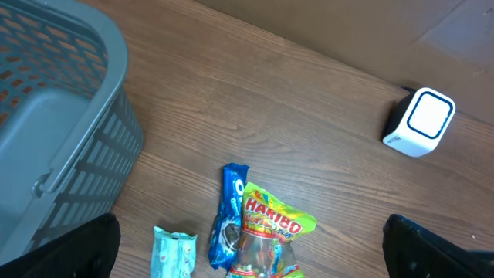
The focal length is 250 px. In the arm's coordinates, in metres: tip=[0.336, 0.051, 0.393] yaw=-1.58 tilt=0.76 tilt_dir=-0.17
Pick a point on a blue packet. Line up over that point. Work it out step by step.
Blue packet: pixel (225, 235)
Where the gripper would land: (215, 217)
Offset right in the picture ~ 0.018 m
Offset up in the picture ~ -0.031 m
Picture right, in the arm's axes = (cos(yaw), sin(yaw)) = (cos(-1.58), sin(-1.58)) = (-0.009, -1.000)
Picture up, in the arm's axes = (-sin(yaw), cos(yaw)) = (1.000, -0.009)
Move = offset right * picture right + offset up * picture up = 0.018 * (-0.009, -1.000) + (-0.031) * (1.000, -0.009) = (-0.031, -0.018) m
Goal = tip + move = (0.336, 0.051) + (-0.031, -0.018) = (0.305, 0.033) m
Length of the move = sqrt((-0.031)**2 + (-0.018)**2) = 0.036 m
Lined up to begin with (within 0.02 m)? 0.036 >= 0.02, so no
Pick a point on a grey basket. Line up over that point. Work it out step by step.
Grey basket: pixel (76, 74)
Where the gripper would land: (215, 217)
Offset right in the picture ~ -0.237 m
Offset up in the picture ~ 0.218 m
Picture right, in the arm's axes = (cos(yaw), sin(yaw)) = (cos(-1.58), sin(-1.58)) = (-0.009, -1.000)
Picture up, in the arm's axes = (-sin(yaw), cos(yaw)) = (1.000, -0.009)
Move = offset right * picture right + offset up * picture up = -0.237 * (-0.009, -1.000) + 0.218 * (1.000, -0.009) = (0.220, 0.235) m
Goal = tip + move = (0.336, 0.051) + (0.220, 0.235) = (0.556, 0.286) m
Length of the move = sqrt(0.220**2 + 0.235**2) = 0.322 m
Lined up to begin with (within 0.02 m)? 0.322 >= 0.02, so no
